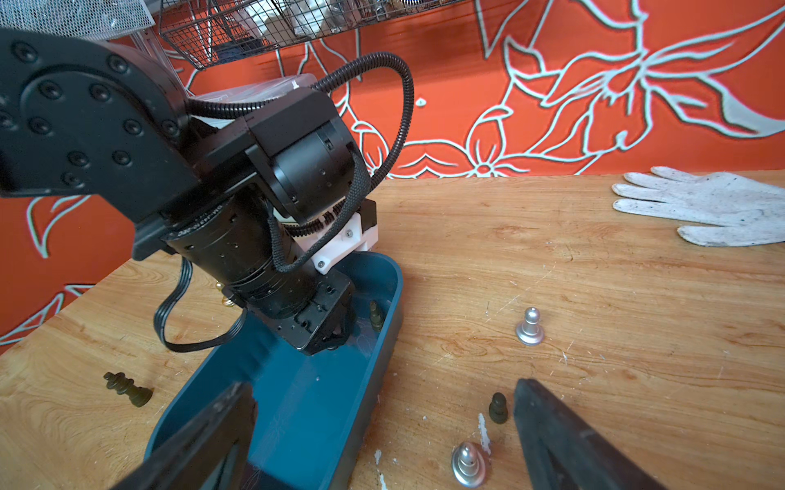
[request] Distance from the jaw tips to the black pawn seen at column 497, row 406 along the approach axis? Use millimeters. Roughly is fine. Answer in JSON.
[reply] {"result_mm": 82}
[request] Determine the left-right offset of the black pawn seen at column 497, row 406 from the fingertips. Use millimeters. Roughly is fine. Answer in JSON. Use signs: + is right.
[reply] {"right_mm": 92}
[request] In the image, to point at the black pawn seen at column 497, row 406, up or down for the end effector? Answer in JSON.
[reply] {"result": "down"}
